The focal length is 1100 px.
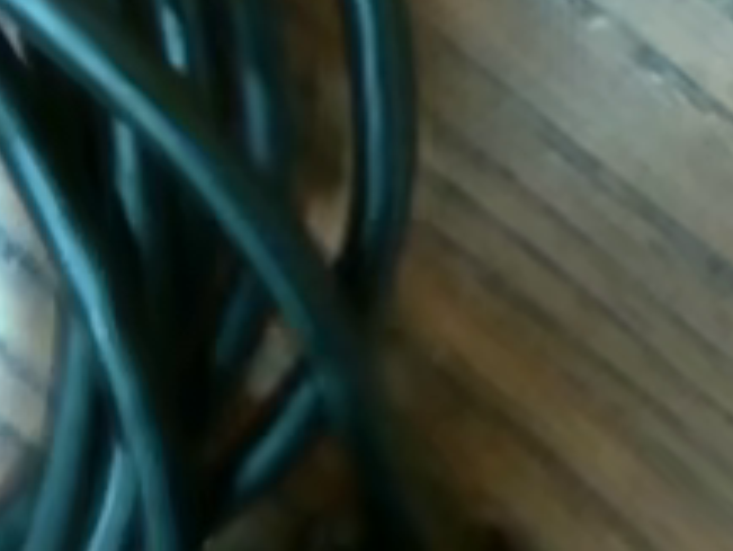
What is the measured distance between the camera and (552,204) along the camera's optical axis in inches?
3.58

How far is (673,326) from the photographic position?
9.4 cm

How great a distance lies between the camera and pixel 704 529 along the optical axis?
0.328ft

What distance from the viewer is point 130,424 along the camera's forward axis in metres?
0.084

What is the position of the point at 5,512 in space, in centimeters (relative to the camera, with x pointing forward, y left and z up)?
(9.7, 3.1, -2.0)

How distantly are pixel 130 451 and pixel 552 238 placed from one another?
3.8 cm

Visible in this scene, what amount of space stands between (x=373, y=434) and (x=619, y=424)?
0.024m

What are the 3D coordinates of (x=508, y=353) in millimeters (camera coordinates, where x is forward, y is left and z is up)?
(95, -12, -7)

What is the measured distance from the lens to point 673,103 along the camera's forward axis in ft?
0.290

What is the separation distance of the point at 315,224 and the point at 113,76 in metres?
0.023

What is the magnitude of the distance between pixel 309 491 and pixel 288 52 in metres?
0.038

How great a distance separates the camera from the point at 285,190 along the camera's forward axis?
0.283ft

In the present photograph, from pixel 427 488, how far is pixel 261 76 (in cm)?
3.9

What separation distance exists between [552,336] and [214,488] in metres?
0.031

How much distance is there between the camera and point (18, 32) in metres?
0.075

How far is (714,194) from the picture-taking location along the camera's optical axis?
0.298 ft

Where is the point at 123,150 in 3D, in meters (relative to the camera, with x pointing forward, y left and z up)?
(0.083, 0.018, 0.009)

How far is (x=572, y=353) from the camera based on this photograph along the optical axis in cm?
9.5
